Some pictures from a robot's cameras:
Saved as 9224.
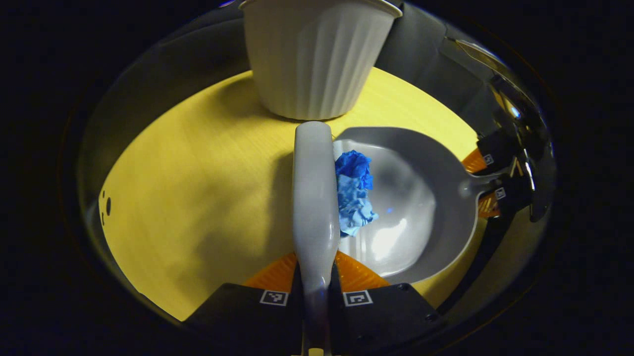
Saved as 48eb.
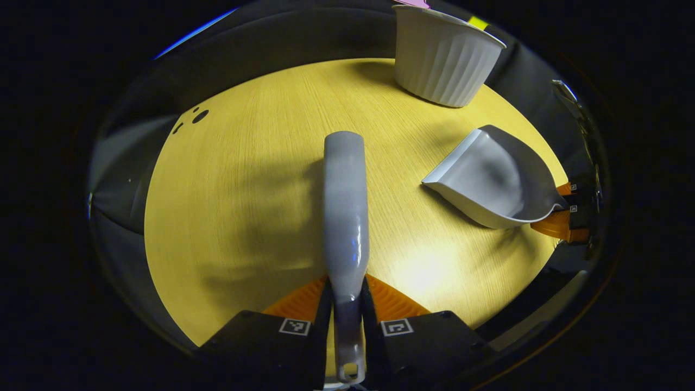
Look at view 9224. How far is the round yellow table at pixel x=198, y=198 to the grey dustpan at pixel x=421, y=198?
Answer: 29.4 cm
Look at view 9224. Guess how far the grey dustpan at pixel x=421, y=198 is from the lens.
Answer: 18.1 cm
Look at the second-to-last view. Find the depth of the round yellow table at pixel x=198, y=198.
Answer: 16.0 cm
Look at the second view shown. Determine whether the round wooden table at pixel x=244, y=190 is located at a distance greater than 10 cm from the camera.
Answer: yes
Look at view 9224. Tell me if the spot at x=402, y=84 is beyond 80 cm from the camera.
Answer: no
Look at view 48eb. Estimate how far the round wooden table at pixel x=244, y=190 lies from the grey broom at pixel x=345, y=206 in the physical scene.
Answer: 13.0 cm
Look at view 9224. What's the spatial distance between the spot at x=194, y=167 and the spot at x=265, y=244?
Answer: 15.1 cm
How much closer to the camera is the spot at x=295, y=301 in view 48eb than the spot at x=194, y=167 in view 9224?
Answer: 9.1 cm
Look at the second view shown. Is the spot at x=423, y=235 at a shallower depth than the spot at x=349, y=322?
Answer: no
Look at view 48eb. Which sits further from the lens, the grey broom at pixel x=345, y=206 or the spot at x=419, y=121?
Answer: the spot at x=419, y=121
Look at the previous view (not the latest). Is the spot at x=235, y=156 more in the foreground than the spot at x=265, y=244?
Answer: no
